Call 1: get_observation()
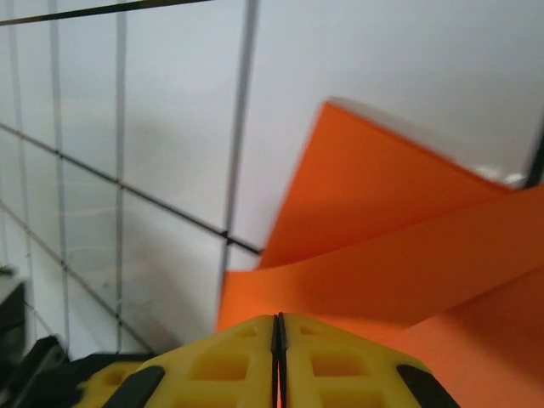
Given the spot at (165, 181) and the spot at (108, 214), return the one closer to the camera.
the spot at (165, 181)
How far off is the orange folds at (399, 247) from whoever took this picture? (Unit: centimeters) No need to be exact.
10 centimeters
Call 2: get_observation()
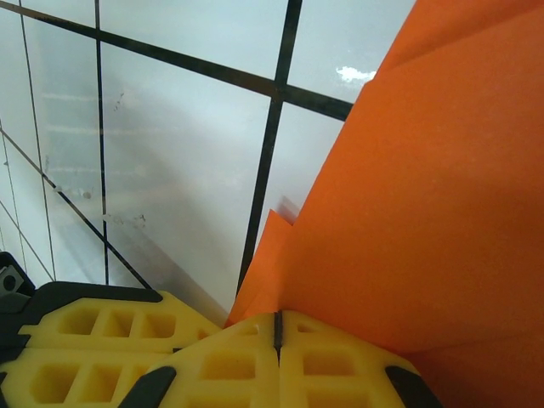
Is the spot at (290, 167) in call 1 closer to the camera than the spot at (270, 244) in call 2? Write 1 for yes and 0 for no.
0
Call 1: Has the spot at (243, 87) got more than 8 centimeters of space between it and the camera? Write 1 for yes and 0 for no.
1
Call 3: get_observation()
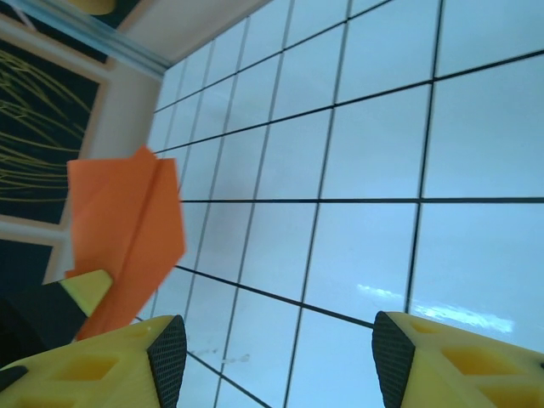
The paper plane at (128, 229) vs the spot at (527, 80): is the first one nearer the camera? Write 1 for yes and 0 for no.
0
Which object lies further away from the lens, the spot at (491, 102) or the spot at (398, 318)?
the spot at (491, 102)
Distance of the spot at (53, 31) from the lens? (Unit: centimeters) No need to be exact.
65 centimeters
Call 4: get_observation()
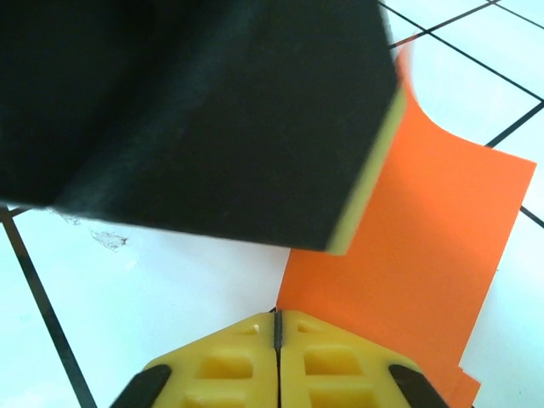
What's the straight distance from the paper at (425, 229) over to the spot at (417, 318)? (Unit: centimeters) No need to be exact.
4 centimeters
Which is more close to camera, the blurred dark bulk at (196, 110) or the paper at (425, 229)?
the blurred dark bulk
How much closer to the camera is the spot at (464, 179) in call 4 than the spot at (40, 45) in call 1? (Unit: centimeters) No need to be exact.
10 centimeters
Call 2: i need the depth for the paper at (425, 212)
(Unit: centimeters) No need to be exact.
6 centimeters
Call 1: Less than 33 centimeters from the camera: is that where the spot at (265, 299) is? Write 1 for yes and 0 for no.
1
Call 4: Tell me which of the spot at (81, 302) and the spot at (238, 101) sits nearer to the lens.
the spot at (238, 101)
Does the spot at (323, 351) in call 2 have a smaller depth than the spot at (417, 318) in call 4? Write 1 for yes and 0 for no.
1
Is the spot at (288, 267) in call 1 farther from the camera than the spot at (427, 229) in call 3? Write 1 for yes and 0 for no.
0
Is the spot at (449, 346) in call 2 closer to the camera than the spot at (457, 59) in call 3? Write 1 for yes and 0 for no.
1
